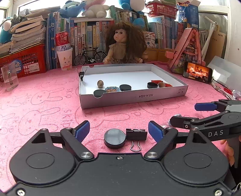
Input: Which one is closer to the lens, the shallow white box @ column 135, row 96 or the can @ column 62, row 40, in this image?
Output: The shallow white box
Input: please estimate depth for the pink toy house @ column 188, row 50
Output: 443 mm
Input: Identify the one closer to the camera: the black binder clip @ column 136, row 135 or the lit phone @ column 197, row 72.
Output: The black binder clip
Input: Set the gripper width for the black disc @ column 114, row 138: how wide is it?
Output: 33 mm
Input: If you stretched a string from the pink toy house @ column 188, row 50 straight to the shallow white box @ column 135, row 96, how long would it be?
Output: 419 mm
